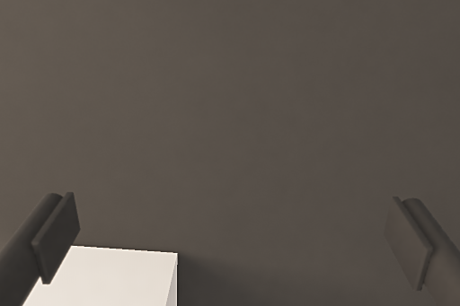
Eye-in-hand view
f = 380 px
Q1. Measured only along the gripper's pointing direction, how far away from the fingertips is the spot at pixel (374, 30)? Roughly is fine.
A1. about 8cm

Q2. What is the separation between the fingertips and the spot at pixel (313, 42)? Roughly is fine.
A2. about 9cm

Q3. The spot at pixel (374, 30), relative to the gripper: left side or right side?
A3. right

